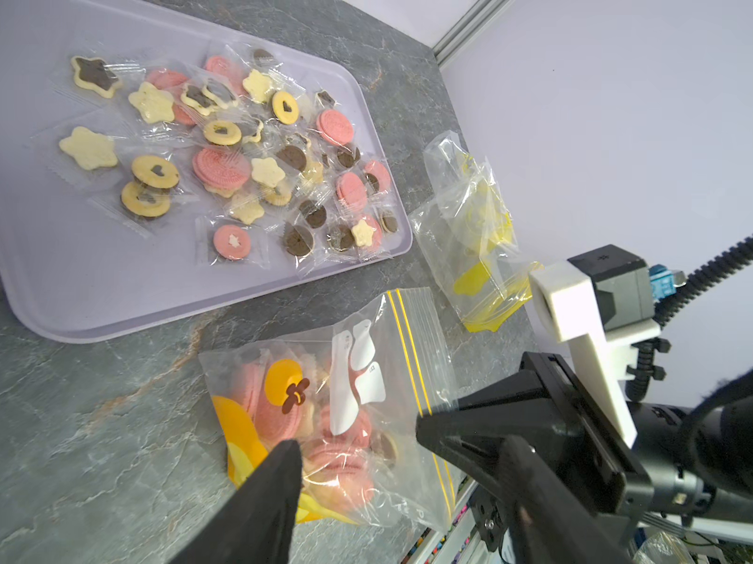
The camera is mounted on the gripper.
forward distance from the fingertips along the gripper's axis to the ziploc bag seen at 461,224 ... 35.3 cm.
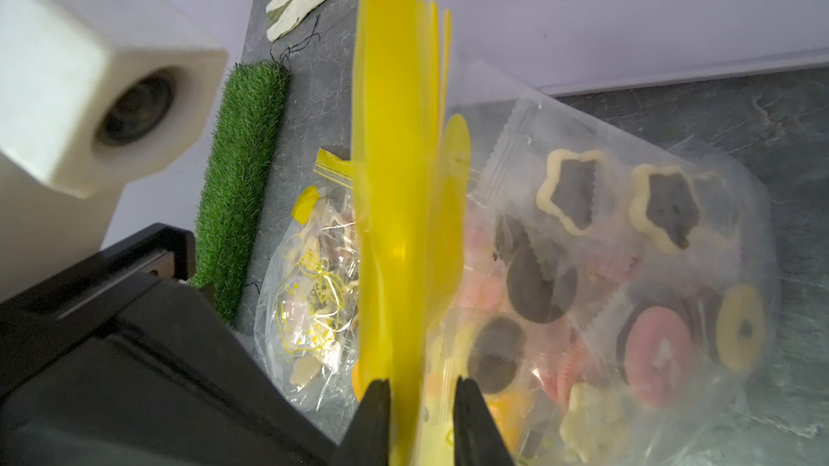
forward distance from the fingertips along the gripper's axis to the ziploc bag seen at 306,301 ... 20.5 cm.
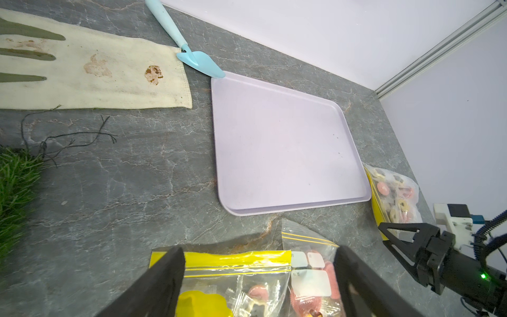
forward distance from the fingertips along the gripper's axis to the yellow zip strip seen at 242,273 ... 7.4 cm.
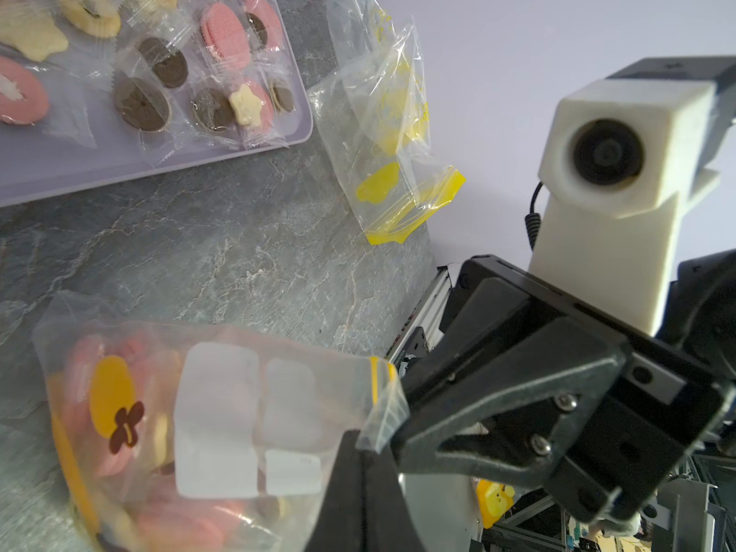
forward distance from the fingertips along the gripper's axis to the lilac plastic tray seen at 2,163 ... 10.3 cm.
